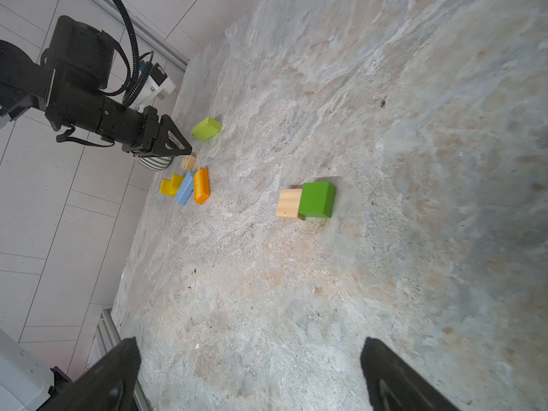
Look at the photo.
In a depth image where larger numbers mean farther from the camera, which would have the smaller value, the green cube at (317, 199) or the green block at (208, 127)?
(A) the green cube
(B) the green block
A

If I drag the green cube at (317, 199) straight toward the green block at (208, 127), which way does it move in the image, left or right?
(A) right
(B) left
B

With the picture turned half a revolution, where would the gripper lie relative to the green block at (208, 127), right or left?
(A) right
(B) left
B

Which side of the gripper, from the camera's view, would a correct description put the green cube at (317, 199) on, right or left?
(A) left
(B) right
B

